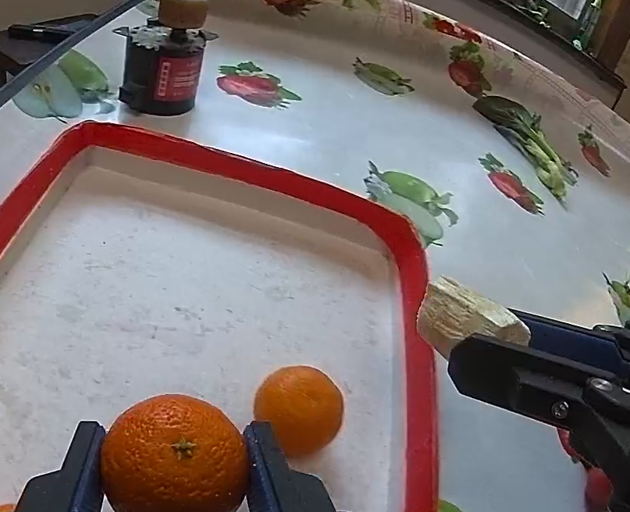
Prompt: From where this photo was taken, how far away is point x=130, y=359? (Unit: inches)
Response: 7.4 inches

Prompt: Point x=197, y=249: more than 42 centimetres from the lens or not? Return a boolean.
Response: false

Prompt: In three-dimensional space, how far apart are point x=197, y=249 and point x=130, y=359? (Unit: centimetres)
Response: 7.7 centimetres

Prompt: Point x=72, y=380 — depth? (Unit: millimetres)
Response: 170 millimetres

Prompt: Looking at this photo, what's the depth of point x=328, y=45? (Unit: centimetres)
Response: 57.2 centimetres

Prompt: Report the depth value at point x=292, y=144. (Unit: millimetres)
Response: 360 millimetres

